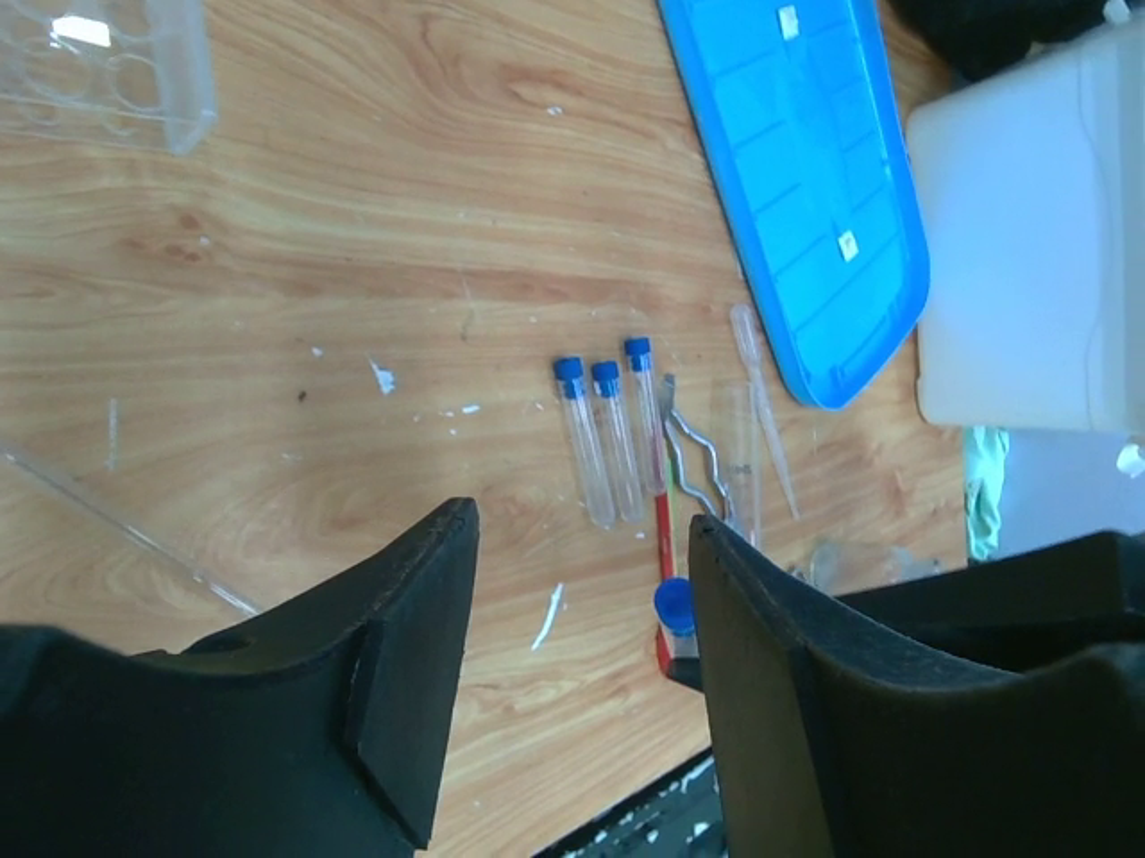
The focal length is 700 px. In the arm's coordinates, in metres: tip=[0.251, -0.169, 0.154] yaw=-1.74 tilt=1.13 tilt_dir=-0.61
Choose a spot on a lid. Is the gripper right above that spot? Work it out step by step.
Lid: pixel (673, 594)
Where the gripper would land: (316, 503)
Error right in the image ~ 0.048 m
Error up in the image ~ -0.020 m
Image right, in the arm's axes = (cos(yaw), sin(yaw)) = (cos(-1.74), sin(-1.74)) = (-0.168, -0.986)
Image up, in the arm's axes = (-sin(yaw), cos(yaw)) = (0.986, -0.168)
Move = error right * image right + error up * image up = 0.048 * (-0.168, -0.986) + (-0.020) * (0.986, -0.168) = (-0.028, -0.044) m
New position = tip + move = (0.251, -0.169) + (-0.028, -0.044) = (0.223, -0.213) m
Distance to move = sqrt((-0.028)**2 + (-0.044)**2) = 0.052 m
Lined up (within 0.02 m)? 0.052 >= 0.02, so no
